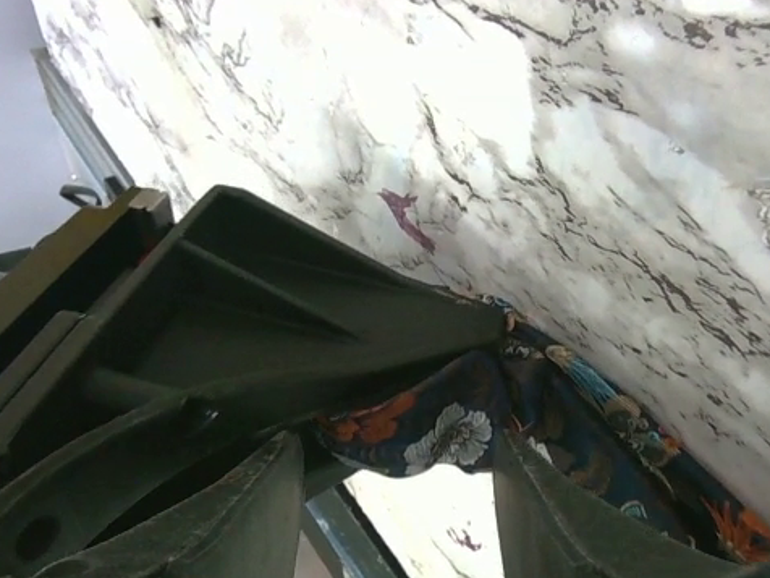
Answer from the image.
The axial distance from the jaws to the white flower at column 460, row 436 is 0.2 inches.
The white flower at column 460, row 436 is positioned to the gripper's right.
